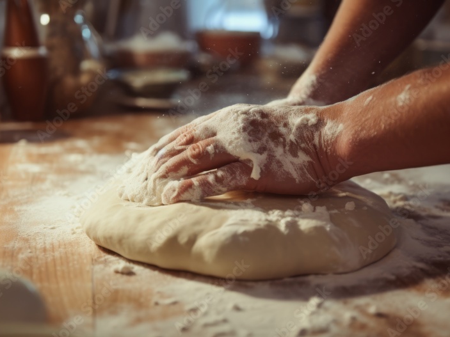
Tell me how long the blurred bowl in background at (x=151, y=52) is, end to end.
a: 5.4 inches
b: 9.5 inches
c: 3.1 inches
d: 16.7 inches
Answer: a
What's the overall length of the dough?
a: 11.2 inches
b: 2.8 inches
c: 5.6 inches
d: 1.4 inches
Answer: a
